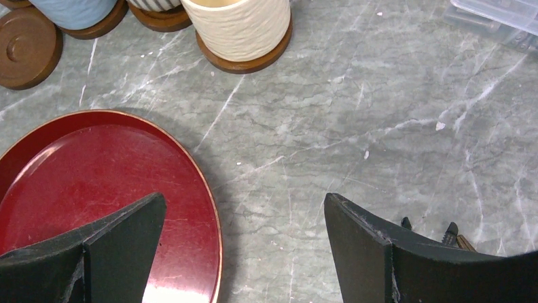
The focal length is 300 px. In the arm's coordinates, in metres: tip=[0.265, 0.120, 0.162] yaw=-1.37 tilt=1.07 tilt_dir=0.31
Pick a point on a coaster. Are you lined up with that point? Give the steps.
Coaster: at (244, 67)
Going straight down, the gripper lands at: (279, 209)
Gap right in the picture: about -0.033 m
Gap up in the picture: about 0.149 m
Picture right, in the arm's axes = (cos(yaw), sin(yaw)) = (cos(-1.37), sin(-1.37)) = (0.199, -0.980)
Picture up, in the arm's axes = (-sin(yaw), cos(yaw)) = (0.980, 0.199)
Move = gap right * picture right + gap up * picture up = -0.033 * (0.199, -0.980) + 0.149 * (0.980, 0.199) = (0.139, 0.062) m
Target = tip + move = (0.265, 0.120) + (0.139, 0.062) = (0.404, 0.182) m
Length of the move = sqrt(0.139^2 + 0.062^2) = 0.152 m
Lined up (within 0.02 m)? 0.152 >= 0.02, so no
